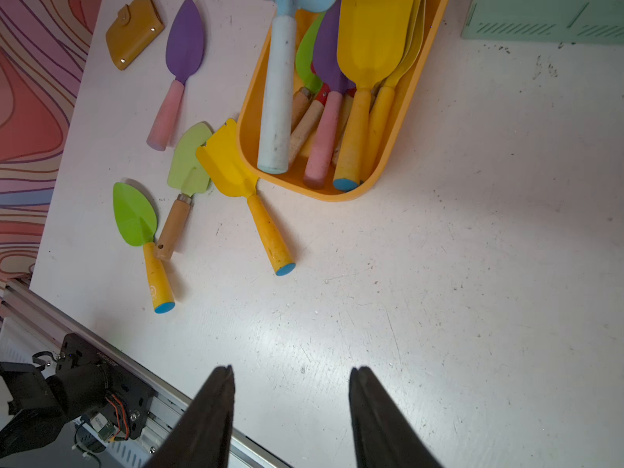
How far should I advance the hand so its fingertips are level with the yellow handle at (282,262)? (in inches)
Roughly 7.5 inches.
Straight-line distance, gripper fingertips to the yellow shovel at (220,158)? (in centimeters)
Roughly 32.3 centimeters.
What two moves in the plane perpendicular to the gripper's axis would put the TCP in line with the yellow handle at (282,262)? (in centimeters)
Left: 1.9 centimeters; down: 7.2 centimeters.
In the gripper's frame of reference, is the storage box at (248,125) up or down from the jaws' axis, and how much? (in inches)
Up: 2.2 inches.
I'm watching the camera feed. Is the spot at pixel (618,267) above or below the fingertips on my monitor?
Above.
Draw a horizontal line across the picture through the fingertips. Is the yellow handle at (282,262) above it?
Yes.
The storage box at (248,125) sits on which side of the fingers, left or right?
Left.
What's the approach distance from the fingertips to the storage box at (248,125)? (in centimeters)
Roughly 26.1 centimeters.
